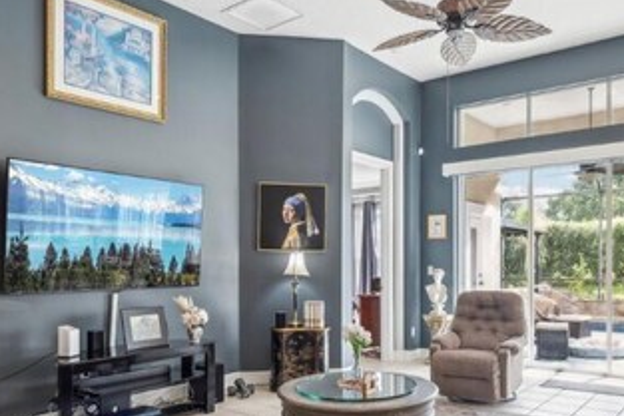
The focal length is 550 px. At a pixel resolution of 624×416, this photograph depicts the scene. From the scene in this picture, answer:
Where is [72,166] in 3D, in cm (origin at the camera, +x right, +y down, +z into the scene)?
(-170, -27, 420)

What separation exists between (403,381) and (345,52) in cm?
356

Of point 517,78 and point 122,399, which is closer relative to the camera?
point 122,399

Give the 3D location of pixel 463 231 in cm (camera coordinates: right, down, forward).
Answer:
(184, 30, 647)

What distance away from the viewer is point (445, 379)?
4286 millimetres

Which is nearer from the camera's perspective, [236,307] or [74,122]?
[74,122]

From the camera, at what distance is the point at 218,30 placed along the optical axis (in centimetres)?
540

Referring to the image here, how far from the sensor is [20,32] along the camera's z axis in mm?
4101

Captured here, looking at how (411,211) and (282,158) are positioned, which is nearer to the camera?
(282,158)

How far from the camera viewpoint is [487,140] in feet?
21.2

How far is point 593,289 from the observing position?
5.44m

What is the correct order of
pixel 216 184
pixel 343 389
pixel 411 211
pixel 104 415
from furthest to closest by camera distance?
pixel 411 211 → pixel 216 184 → pixel 104 415 → pixel 343 389

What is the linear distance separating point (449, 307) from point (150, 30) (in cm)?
428

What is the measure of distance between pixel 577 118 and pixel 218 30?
146 inches

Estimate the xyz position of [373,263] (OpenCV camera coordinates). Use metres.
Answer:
(0.97, 0.88, 8.32)

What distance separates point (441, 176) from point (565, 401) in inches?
122

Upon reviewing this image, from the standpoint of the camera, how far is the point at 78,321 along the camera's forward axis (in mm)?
4119

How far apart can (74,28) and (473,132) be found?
4.28m

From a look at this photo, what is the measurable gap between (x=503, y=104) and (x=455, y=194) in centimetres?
114

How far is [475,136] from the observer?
21.5 feet

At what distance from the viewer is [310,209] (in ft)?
17.7

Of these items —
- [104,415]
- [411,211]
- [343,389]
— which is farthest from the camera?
[411,211]

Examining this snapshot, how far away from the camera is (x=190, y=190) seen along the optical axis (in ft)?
15.9
